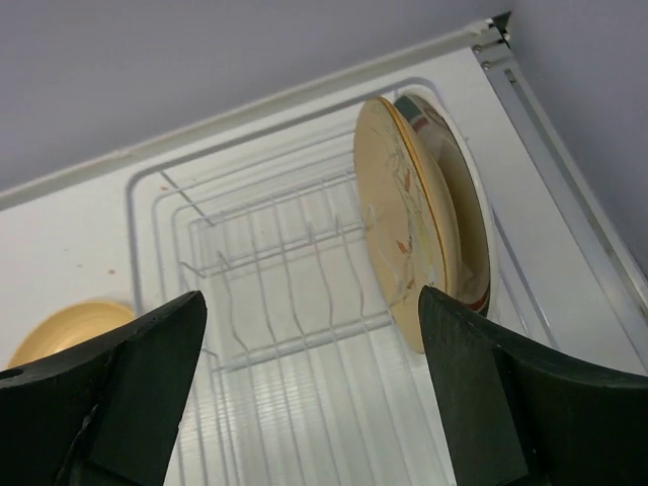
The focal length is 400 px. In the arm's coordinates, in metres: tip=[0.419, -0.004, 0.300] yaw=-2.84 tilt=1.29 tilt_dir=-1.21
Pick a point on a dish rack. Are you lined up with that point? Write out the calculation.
Dish rack: pixel (311, 394)
Where the gripper would land if lowered straight down: (378, 373)
Error right in the picture ~ -0.069 m
Error up in the picture ~ -0.018 m
Picture right, in the arm's axes = (cos(yaw), sin(yaw)) = (cos(-2.84), sin(-2.84)) = (-0.955, -0.297)
Picture up, in the arm's axes = (-sin(yaw), cos(yaw)) = (0.297, -0.955)
Move = error right * picture right + error up * picture up = -0.069 * (-0.955, -0.297) + (-0.018) * (0.297, -0.955) = (0.061, 0.038) m
Target = tip + move = (0.419, -0.004) + (0.061, 0.038) = (0.480, 0.034) m
Distance to move = sqrt(0.061**2 + 0.038**2) = 0.072 m
Lined up (within 0.02 m)? 0.072 >= 0.02, so no
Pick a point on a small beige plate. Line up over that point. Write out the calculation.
Small beige plate: pixel (79, 323)
Where the gripper would land if lowered straight down: (378, 373)
Error right in the picture ~ -0.344 m
Error up in the picture ~ 0.064 m
Picture right, in the arm's axes = (cos(yaw), sin(yaw)) = (cos(-2.84), sin(-2.84)) = (-0.955, -0.297)
Picture up, in the arm's axes = (-sin(yaw), cos(yaw)) = (0.297, -0.955)
Move = error right * picture right + error up * picture up = -0.344 * (-0.955, -0.297) + 0.064 * (0.297, -0.955) = (0.348, 0.041) m
Target = tip + move = (0.419, -0.004) + (0.348, 0.041) = (0.767, 0.037) m
Distance to move = sqrt(0.348**2 + 0.041**2) = 0.350 m
Already lined up (within 0.02 m)? 0.350 >= 0.02, so no
